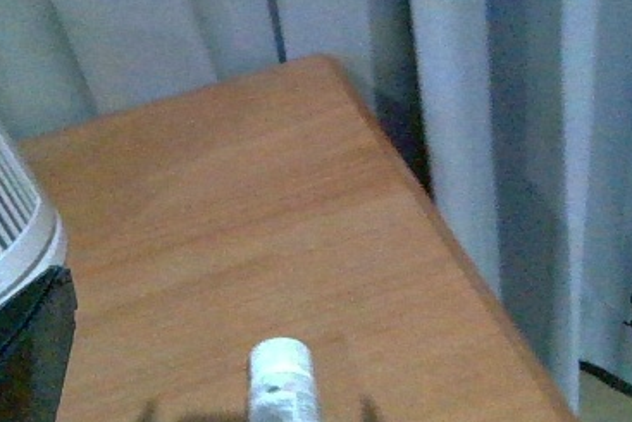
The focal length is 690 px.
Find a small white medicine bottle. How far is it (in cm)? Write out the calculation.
Position in the image: (288, 415)
Opposite edges: (249, 418), (321, 416)
Size in pixels = √((321 − 249)² + (418 − 416)²) = 72 px
Real size ≈ 2.8 cm
Depth = focal length × real size ÷ size in pixels = 690 × 2.8 ÷ 72 = 26.8 cm
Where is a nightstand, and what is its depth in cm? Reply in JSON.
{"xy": [260, 217], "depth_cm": 40.2}
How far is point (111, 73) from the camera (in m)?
0.51
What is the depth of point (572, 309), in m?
0.66
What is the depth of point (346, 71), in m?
0.55
